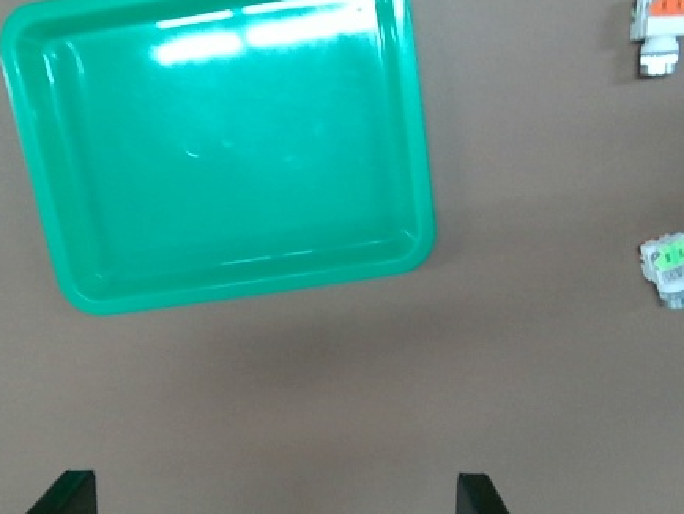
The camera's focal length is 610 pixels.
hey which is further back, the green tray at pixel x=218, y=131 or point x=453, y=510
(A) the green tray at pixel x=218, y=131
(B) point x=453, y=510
(B)
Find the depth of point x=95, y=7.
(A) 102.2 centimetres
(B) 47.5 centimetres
(B)
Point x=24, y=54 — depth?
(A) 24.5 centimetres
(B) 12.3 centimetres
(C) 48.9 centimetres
(C)
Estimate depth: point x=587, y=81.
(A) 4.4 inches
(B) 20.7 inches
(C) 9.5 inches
(B)
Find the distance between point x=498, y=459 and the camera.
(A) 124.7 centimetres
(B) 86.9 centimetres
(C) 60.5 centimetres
(C)
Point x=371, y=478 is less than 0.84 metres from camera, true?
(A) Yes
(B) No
(A)
